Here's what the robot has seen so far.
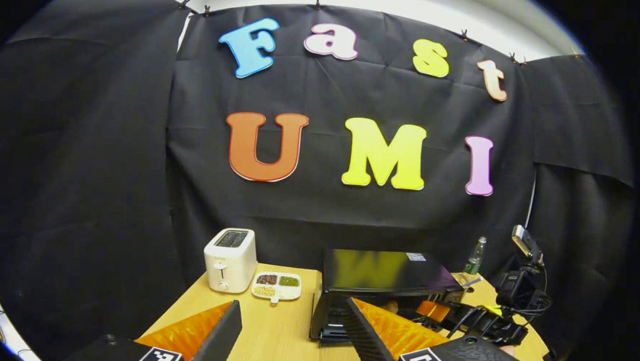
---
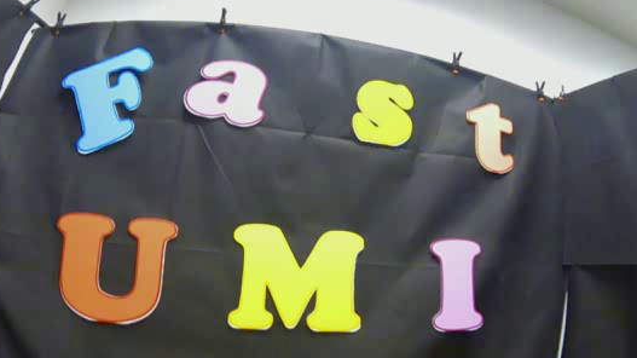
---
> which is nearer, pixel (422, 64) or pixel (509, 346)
pixel (509, 346)
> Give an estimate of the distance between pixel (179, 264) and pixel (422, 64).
99 cm
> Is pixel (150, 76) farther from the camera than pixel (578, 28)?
no
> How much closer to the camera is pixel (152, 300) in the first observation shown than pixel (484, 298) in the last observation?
34 cm
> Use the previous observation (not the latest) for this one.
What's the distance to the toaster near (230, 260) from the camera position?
52 cm
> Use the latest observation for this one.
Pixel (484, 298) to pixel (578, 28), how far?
163 cm
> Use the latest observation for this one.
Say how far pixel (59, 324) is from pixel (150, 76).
76 cm
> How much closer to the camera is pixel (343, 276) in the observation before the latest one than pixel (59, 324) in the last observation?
26 cm
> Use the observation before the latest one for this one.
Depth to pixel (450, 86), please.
82 cm
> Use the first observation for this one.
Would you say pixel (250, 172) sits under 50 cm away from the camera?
no
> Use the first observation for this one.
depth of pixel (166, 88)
67 cm
